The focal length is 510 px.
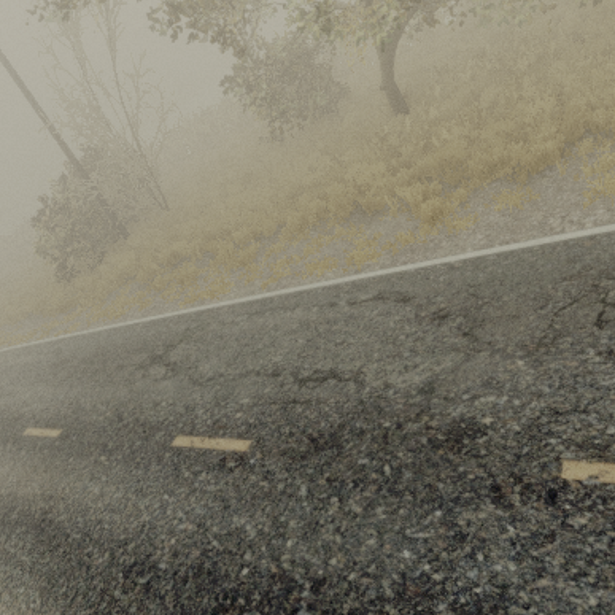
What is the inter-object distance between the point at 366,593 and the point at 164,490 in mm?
3289

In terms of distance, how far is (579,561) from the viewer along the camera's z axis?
3.63 meters

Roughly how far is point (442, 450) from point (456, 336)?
171cm

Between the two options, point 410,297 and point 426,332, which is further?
point 410,297

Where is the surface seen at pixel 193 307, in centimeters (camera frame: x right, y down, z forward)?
(-259, 3, 1123)

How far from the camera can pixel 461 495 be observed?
175 inches

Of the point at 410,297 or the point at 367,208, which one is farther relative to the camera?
the point at 367,208

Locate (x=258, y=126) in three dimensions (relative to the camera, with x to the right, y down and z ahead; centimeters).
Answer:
(-238, -808, 2411)

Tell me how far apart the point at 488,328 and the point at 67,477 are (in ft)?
22.0

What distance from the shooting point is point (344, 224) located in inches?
436

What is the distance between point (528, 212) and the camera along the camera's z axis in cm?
811

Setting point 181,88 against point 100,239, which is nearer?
point 100,239

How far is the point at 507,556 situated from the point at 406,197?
7440 mm

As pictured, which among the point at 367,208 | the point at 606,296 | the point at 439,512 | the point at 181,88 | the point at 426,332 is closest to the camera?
the point at 439,512

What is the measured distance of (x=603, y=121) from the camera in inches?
348

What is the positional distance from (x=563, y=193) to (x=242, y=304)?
5.55m

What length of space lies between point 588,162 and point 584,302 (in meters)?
3.61

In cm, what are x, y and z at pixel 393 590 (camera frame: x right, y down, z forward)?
(69, 231, 400)

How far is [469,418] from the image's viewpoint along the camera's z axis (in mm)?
5084

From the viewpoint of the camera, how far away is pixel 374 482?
4.95m

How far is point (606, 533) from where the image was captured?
3714mm

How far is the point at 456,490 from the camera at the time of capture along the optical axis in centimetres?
449

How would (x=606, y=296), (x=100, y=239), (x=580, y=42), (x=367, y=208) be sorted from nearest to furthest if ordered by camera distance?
(x=606, y=296) < (x=367, y=208) < (x=580, y=42) < (x=100, y=239)
